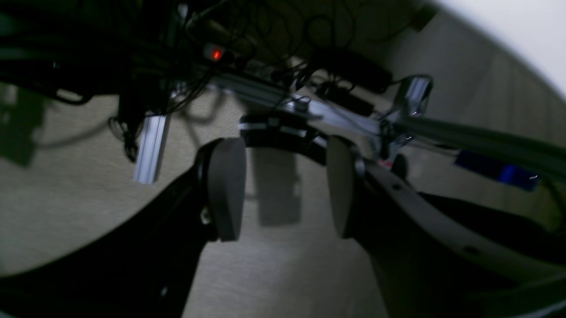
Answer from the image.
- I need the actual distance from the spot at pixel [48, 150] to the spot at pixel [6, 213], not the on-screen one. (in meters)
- 0.15 meters
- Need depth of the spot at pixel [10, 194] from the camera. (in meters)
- 0.41 meters
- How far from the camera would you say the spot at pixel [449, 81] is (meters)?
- 0.47 meters
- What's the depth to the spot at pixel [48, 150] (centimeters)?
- 40 centimeters
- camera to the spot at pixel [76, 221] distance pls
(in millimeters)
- 451 millimeters
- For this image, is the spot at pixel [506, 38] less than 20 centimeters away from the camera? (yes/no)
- Yes
